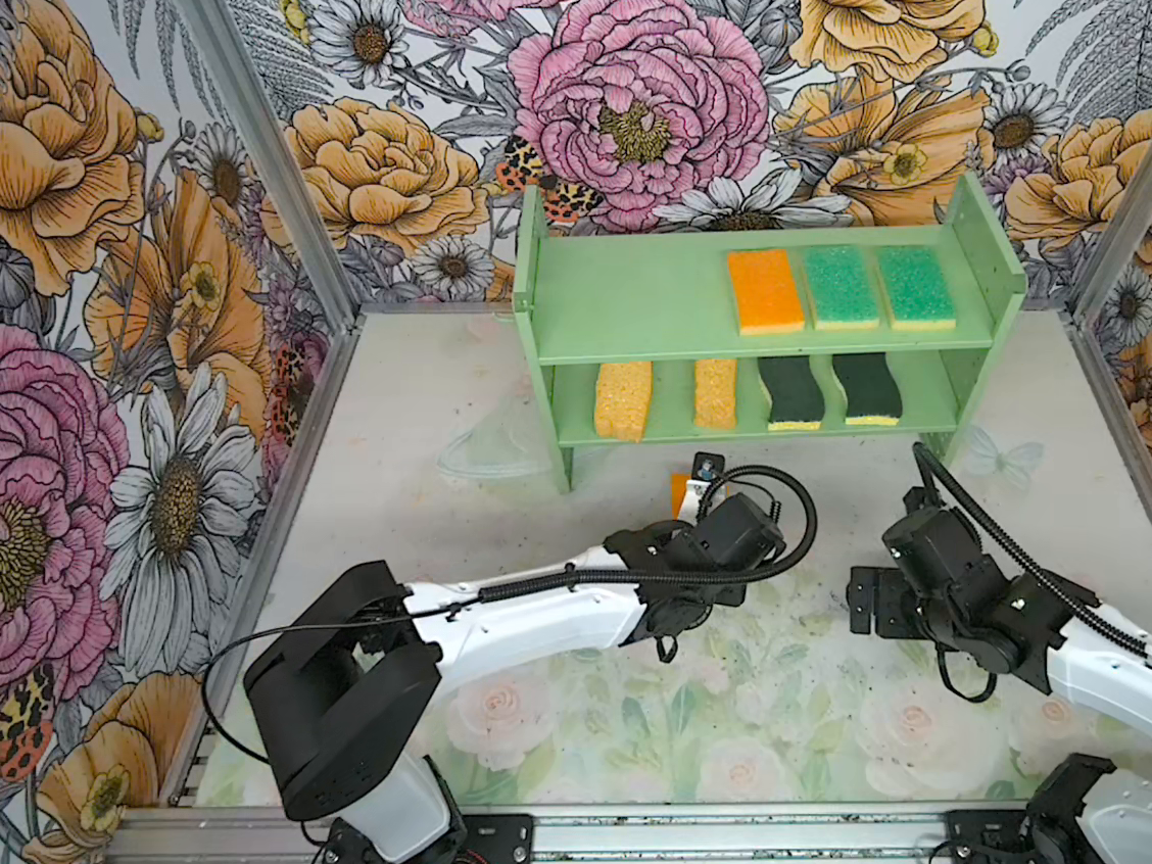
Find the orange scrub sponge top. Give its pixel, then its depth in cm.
(768, 301), 84.2 cm
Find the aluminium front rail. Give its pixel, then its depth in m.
(636, 855), 0.765 m
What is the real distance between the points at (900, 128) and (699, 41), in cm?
30.0
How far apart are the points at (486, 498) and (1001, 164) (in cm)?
85.0
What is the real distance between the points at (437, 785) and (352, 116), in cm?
82.4
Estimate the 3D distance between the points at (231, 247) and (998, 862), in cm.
109.9
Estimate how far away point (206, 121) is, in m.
0.933
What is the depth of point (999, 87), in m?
1.013
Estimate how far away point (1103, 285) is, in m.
1.230
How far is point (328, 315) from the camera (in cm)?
124.7
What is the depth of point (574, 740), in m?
0.823
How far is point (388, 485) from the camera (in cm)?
103.4
